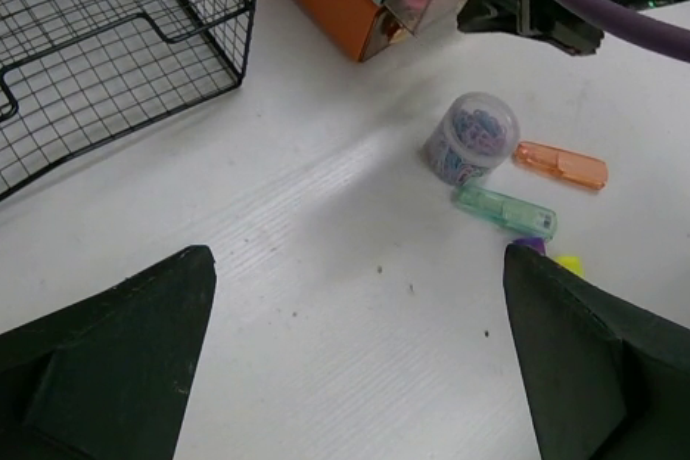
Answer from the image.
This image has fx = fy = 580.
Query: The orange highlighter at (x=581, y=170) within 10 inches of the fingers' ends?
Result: No.
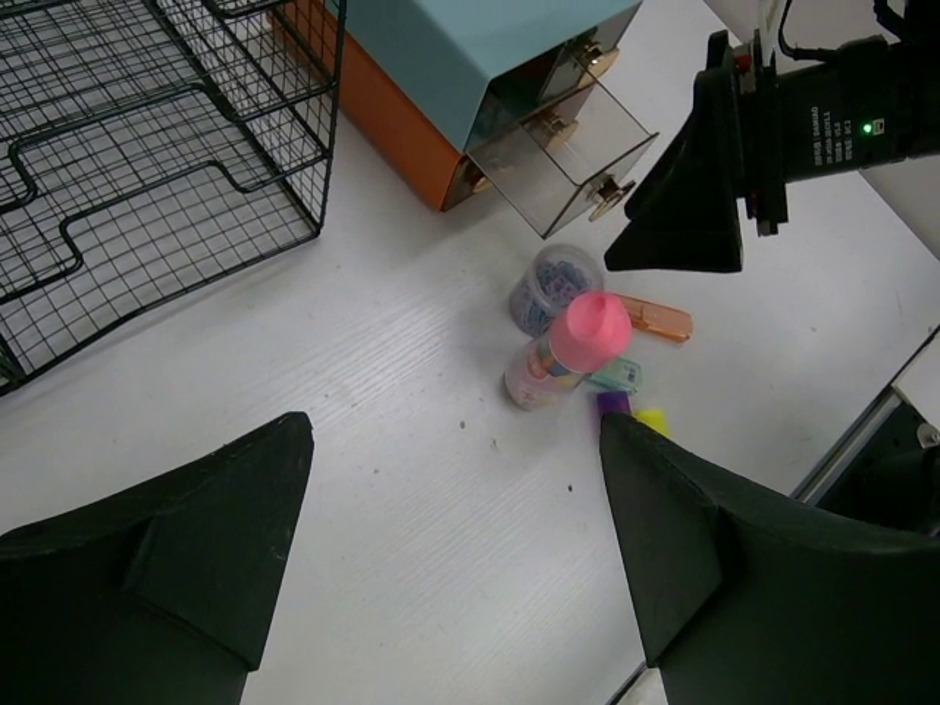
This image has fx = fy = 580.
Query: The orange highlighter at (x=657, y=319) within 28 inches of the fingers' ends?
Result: Yes.
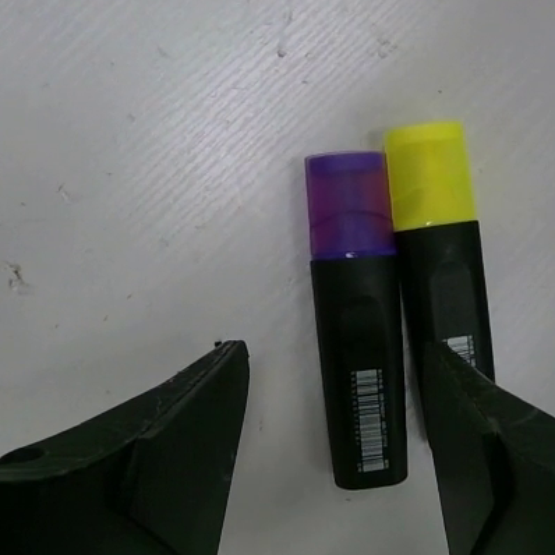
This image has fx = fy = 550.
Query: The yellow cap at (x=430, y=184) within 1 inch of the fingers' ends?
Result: No.
